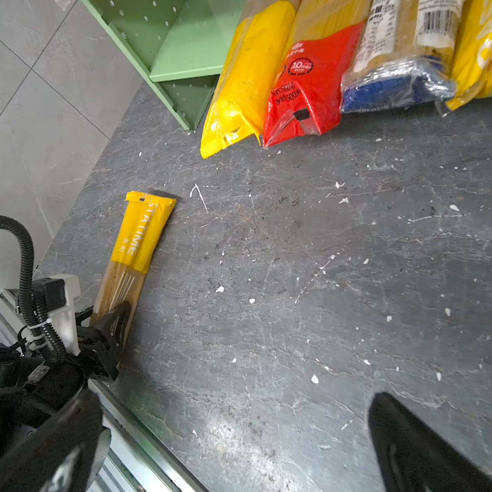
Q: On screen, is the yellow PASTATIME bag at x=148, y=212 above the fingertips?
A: Yes.
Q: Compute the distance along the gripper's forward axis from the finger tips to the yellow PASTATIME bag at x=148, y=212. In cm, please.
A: 38.0cm in the pointing direction.
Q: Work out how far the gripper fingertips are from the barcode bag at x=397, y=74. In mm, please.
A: Something like 230mm.
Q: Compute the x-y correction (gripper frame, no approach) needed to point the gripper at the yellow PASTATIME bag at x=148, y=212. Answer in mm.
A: Move 144mm to the left and 75mm down.
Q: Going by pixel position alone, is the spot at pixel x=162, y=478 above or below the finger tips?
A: The spot at pixel x=162, y=478 appears below the finger tips in the image.
